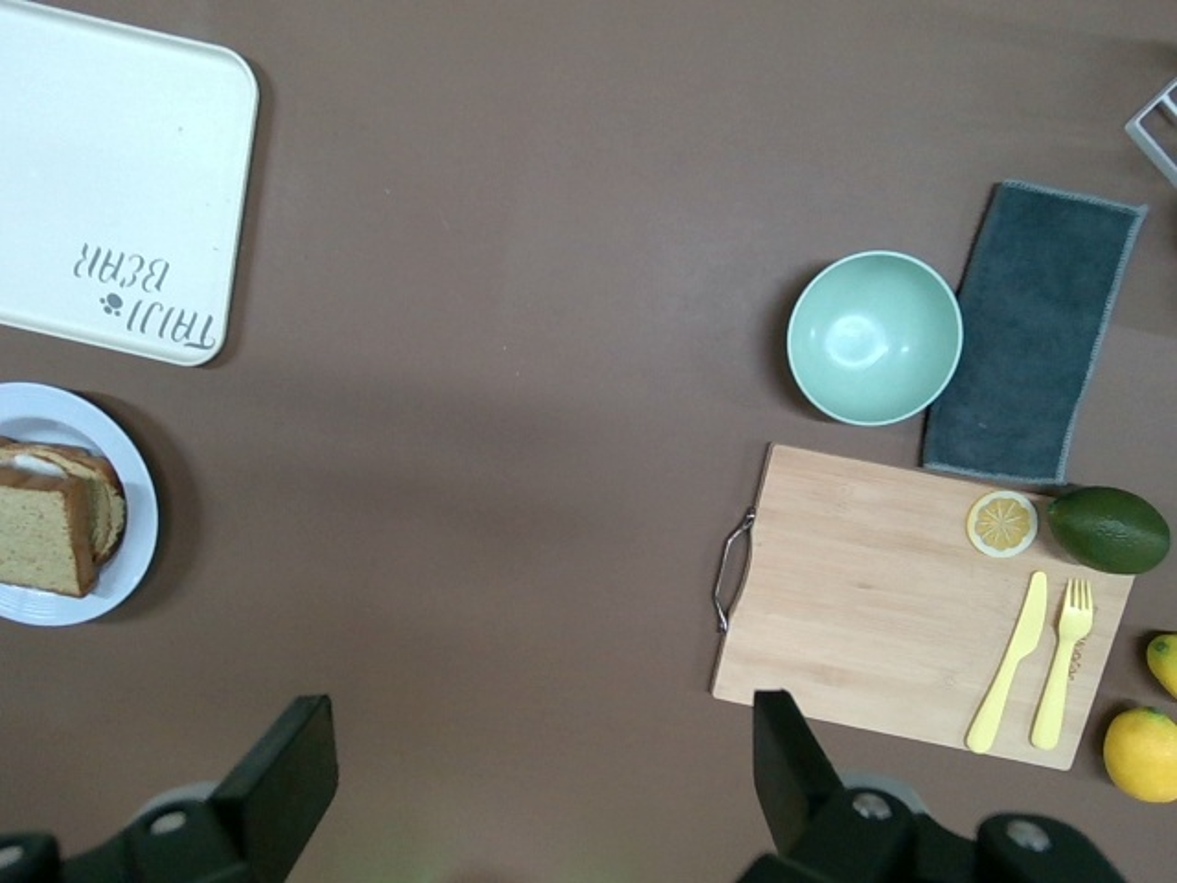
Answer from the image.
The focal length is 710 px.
### Jaw opening for the lemon slice at <1003, 519>?
5.7 centimetres

### I'm wondering how far the plate at <39, 412> is from the lemon slice at <1003, 519>.
83.4 centimetres

### depth from camera for the plate at <39, 412>
61.3 centimetres

### depth from camera for the chopping board at <868, 611>
61.9 centimetres

